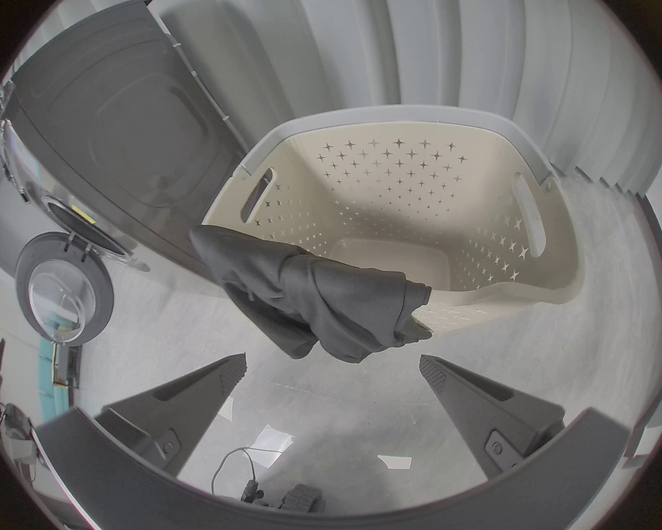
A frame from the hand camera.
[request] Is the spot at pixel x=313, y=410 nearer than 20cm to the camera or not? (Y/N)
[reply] N.
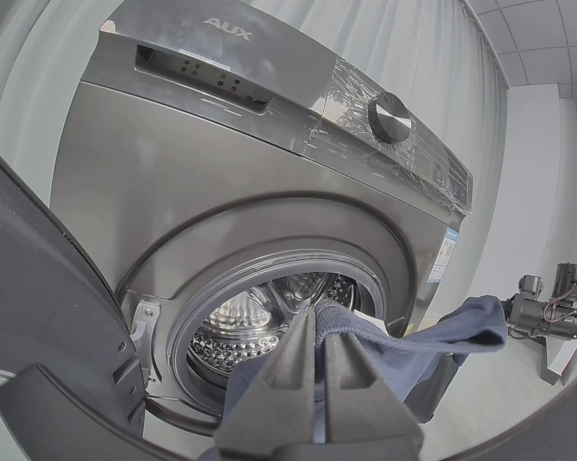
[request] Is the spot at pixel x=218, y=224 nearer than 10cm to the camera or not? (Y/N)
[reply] N.
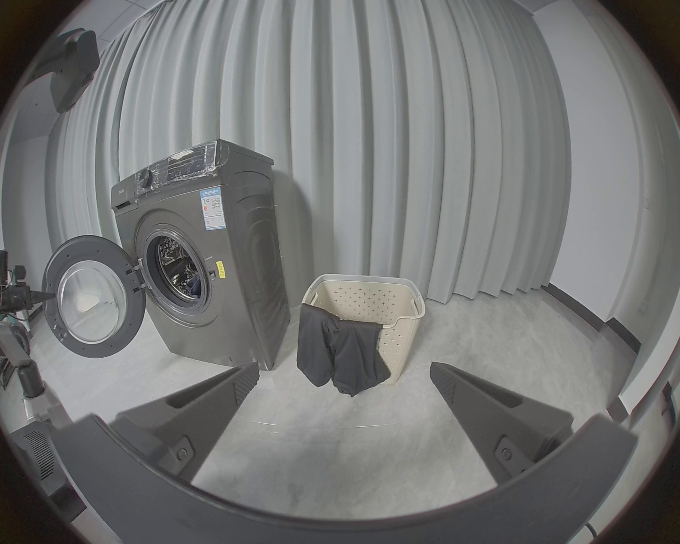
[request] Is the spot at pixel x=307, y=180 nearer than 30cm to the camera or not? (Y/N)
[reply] N.
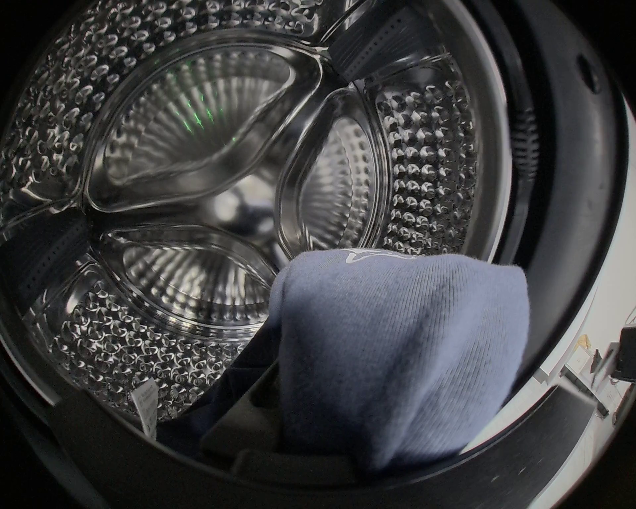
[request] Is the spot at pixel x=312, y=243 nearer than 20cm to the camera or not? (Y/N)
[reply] N.
